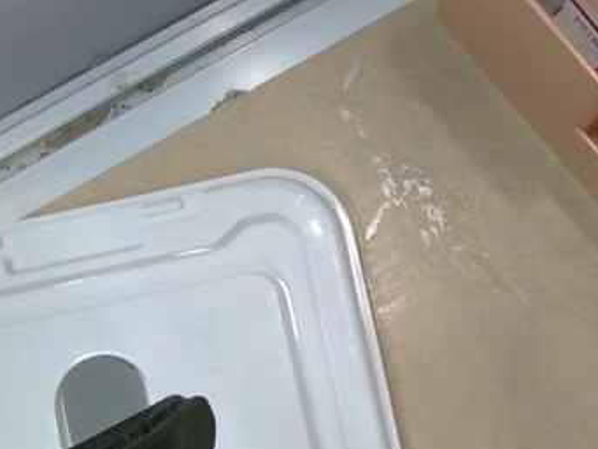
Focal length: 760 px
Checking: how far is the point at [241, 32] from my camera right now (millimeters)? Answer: ~359 millimeters
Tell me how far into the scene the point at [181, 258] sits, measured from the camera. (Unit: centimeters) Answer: ~32 centimeters
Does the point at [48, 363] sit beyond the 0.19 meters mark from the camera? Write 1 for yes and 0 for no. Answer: 1
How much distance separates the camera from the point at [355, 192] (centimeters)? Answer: ~32 centimeters
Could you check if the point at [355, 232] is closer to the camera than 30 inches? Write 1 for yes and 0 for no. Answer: 1
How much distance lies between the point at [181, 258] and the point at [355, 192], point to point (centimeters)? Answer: ~8 centimeters
